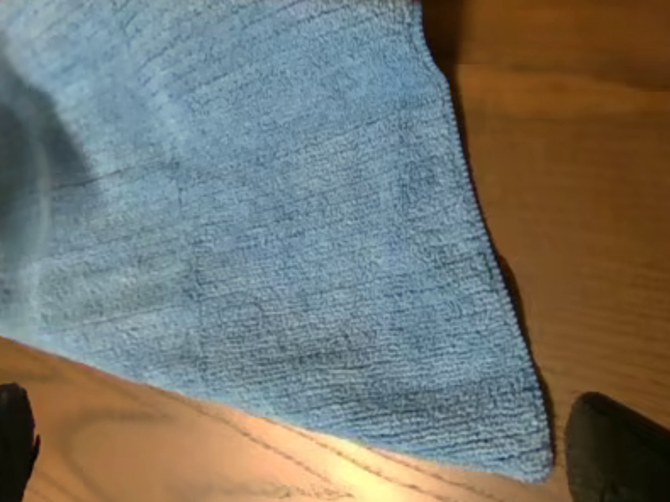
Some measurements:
Query: The point at (558, 341) or the point at (134, 19), which one's closer?
a: the point at (134, 19) b: the point at (558, 341)
Result: b
Query: So how far is the point at (492, 373) from the point at (346, 172)?
a: 104 mm b: 870 mm c: 429 mm d: 211 mm
Result: a
Query: how far apart the point at (134, 19) and the point at (558, 341)
a: 240 mm b: 352 mm
Result: a
Query: closer to camera: the point at (492, 373) or the point at (340, 479)?
a: the point at (492, 373) b: the point at (340, 479)
Result: a
